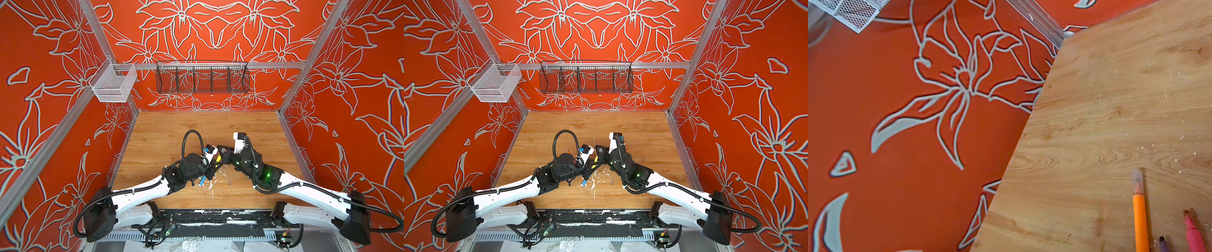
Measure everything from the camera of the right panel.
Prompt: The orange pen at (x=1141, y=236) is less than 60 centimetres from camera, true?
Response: yes

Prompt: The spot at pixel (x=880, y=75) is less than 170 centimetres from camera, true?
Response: yes

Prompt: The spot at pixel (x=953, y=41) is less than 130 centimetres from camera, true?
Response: yes

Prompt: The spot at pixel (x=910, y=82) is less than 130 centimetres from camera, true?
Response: yes

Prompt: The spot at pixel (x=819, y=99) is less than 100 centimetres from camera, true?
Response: yes

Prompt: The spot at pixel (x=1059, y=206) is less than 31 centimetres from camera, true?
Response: no

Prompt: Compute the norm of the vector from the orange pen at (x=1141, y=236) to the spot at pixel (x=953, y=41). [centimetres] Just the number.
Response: 56.5

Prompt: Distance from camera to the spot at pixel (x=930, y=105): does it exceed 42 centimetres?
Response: yes

